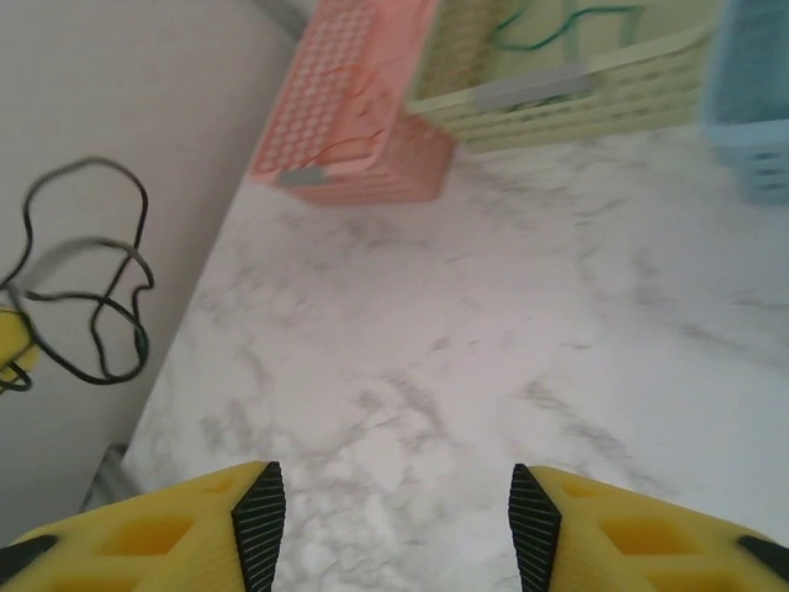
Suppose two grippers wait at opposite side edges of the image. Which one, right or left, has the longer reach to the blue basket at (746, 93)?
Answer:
left
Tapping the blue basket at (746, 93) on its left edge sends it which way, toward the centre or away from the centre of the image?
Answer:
away from the centre
